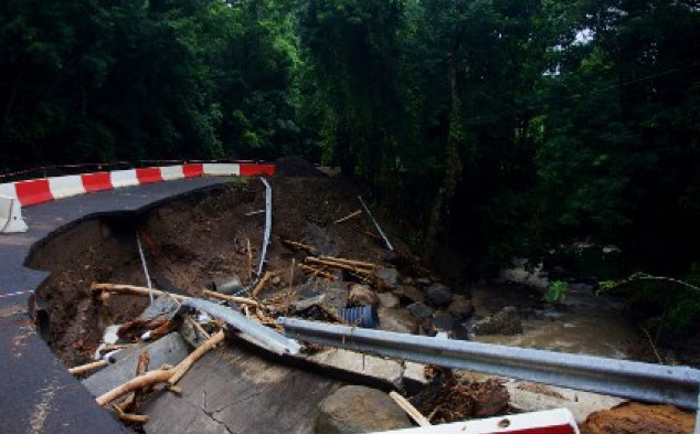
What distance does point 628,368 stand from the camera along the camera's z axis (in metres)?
2.62

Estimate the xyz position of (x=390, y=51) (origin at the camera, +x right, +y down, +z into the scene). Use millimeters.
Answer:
(1466, -6047, 18315)

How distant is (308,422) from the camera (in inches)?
171

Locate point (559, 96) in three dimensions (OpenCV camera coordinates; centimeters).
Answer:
(621, -358, 1503)

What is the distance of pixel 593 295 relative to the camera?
61.7 feet

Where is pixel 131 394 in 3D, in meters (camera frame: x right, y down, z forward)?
(-2.24, 1.82, 5.24)

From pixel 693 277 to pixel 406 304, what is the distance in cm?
686

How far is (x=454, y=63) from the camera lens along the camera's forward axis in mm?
18443

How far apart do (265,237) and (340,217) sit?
4.47 m

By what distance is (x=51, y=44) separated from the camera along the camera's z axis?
653 inches

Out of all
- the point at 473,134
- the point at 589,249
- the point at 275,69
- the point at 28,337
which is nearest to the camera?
the point at 28,337

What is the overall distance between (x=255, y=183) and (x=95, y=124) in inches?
331

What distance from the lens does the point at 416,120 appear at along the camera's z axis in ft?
64.4

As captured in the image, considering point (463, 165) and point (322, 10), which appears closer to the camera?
point (322, 10)

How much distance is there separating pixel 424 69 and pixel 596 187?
7683mm

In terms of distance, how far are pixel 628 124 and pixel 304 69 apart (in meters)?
12.8

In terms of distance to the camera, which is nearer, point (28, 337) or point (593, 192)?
point (28, 337)

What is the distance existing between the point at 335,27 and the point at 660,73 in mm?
10020

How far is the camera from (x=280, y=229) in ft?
52.7

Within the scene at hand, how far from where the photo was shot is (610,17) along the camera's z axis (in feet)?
47.9

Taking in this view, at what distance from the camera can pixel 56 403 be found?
3.50m

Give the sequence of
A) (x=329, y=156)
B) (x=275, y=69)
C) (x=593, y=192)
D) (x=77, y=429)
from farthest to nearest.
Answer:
(x=275, y=69) > (x=329, y=156) > (x=593, y=192) > (x=77, y=429)

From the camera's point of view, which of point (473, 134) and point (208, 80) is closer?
point (473, 134)
